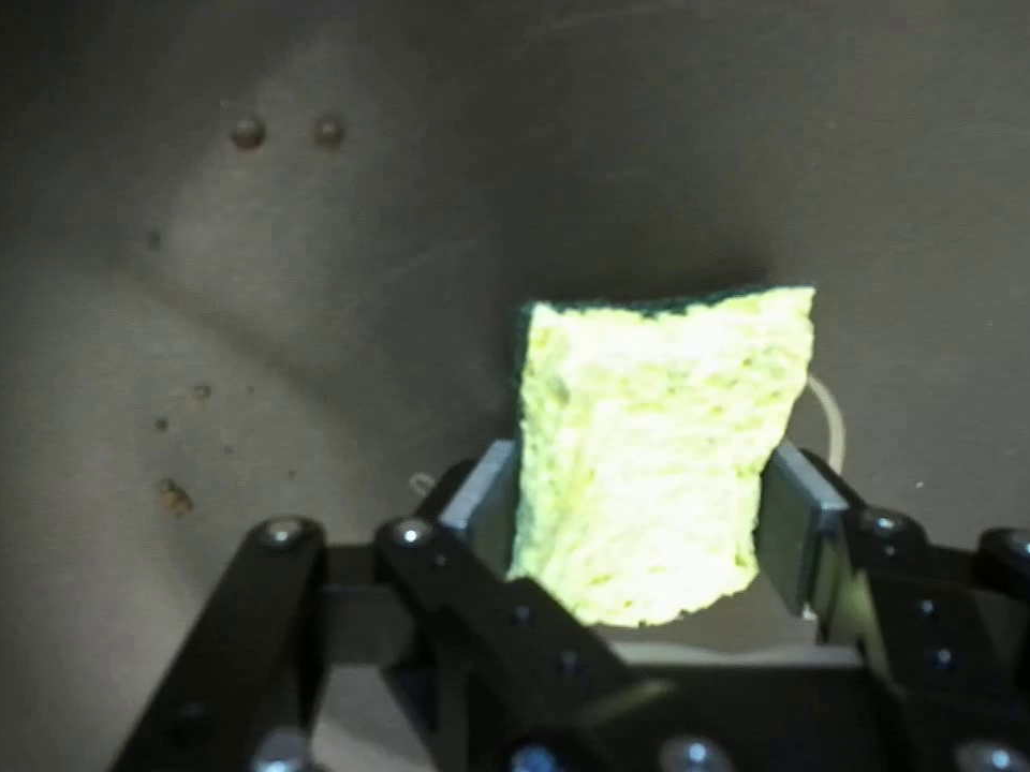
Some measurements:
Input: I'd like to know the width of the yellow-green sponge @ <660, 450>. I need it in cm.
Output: Around 4.6 cm, I'd say.
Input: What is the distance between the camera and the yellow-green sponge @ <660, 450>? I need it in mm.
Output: Approximately 142 mm.
